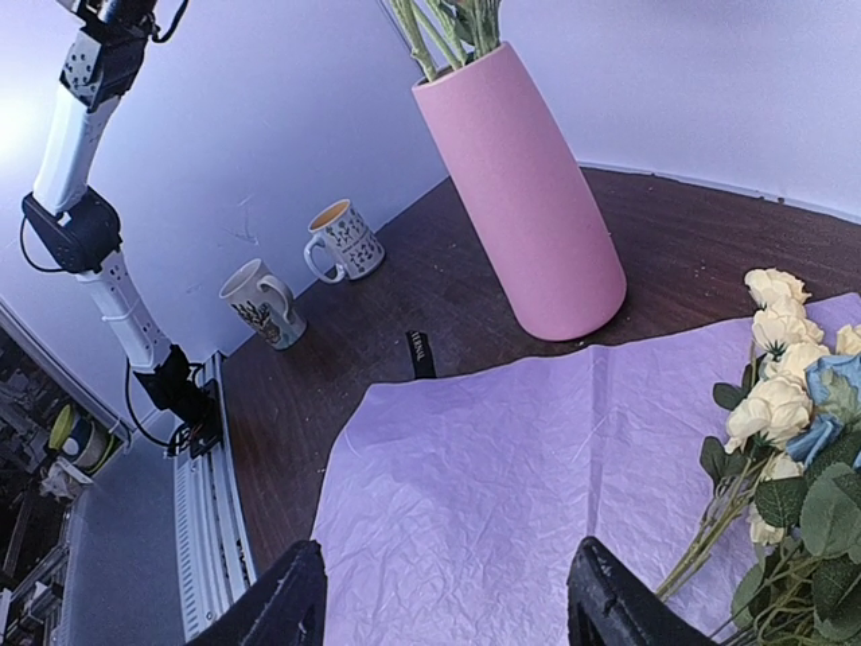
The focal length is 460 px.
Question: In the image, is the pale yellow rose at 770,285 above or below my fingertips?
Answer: above

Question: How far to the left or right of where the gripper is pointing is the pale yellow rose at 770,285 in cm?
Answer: 27.1 right

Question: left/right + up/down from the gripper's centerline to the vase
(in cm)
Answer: 5.4 right; 6.1 up

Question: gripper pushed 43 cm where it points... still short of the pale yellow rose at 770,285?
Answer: nope

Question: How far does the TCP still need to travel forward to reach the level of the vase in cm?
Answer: 28.6

